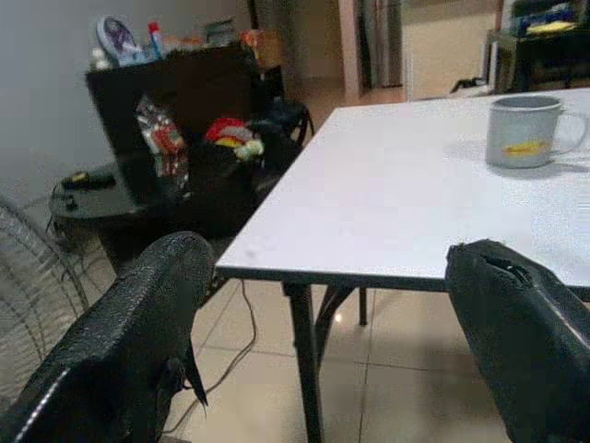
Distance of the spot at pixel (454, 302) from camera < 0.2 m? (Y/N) Y.
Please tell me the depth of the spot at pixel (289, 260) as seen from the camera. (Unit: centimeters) Approximately 38.1 cm.
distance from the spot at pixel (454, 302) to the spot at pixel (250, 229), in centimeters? Approximately 36.0 cm.
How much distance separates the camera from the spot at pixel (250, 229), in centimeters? Approximately 44.5 cm.
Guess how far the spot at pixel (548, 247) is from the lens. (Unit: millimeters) Approximately 345 mm.
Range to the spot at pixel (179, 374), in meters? Approximately 0.076 m.
